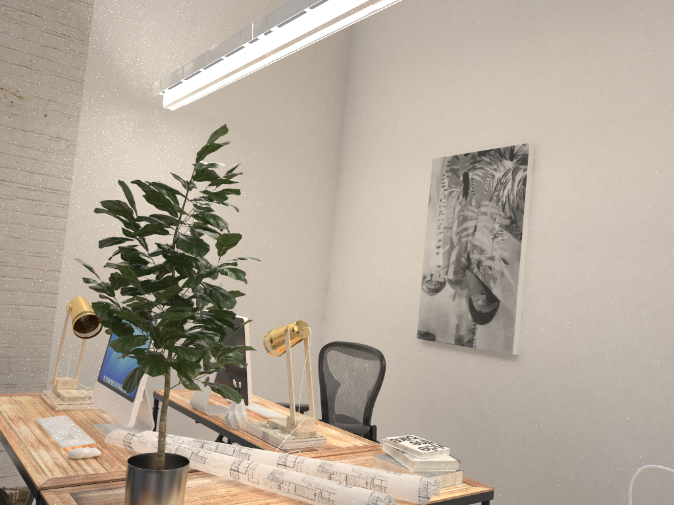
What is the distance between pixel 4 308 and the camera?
3.29 metres

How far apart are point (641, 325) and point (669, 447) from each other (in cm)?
54

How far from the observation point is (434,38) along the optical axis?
403 centimetres

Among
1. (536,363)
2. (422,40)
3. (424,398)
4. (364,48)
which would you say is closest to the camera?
(536,363)

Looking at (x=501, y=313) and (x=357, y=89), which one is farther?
(x=357, y=89)

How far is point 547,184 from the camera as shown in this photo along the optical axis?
3202 mm

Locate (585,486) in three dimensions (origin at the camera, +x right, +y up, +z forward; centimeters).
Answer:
(121, -110, 285)

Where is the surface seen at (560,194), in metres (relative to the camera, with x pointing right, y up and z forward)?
(1.20, 0.36, 3.13)

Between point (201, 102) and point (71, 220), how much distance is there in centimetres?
118

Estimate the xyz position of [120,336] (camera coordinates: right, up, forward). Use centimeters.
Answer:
(-54, -19, 146)

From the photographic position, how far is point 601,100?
9.87 feet

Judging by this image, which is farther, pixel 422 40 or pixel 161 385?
pixel 422 40

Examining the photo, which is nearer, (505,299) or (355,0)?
(355,0)

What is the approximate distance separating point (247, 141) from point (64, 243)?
1.45 m

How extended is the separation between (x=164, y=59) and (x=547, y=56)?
239cm

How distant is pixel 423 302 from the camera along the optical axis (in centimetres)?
376

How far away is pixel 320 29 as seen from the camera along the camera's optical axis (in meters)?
2.26

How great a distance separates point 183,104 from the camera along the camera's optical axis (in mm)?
3390

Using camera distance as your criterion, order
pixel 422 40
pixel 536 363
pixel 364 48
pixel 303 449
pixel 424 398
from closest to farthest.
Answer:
pixel 303 449, pixel 536 363, pixel 424 398, pixel 422 40, pixel 364 48

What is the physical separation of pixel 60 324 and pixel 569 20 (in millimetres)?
3387

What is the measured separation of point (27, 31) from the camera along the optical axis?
334 centimetres

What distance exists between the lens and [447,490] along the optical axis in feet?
6.58

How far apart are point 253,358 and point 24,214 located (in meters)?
1.80
